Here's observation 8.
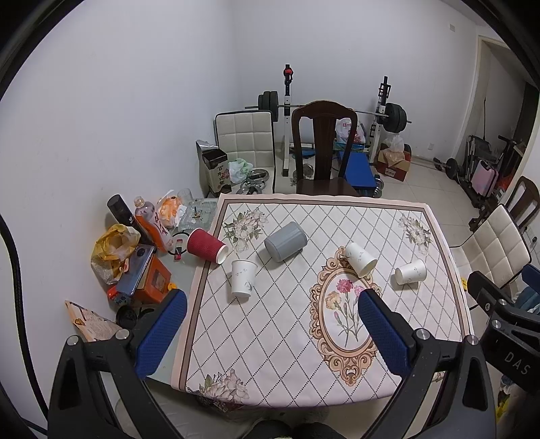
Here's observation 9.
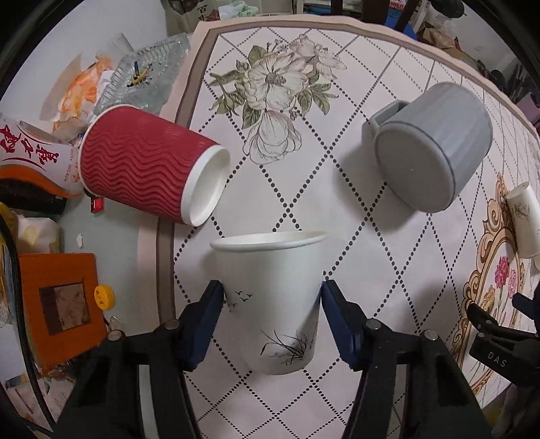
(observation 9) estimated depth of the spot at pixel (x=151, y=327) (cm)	16.9
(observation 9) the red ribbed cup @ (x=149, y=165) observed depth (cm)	10.8
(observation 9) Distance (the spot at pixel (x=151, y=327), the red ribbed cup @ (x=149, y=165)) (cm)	16.0
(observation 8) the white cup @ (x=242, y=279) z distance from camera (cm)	51.8
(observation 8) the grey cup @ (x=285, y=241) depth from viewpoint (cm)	56.8
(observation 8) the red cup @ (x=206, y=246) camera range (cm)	57.9
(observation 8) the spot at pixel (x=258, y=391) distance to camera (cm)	37.8
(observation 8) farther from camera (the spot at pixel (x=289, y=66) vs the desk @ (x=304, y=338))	spot at pixel (x=289, y=66)
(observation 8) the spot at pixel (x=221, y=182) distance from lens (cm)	120.4
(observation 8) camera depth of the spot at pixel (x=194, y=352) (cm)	44.3
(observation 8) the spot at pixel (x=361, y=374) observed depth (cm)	38.1
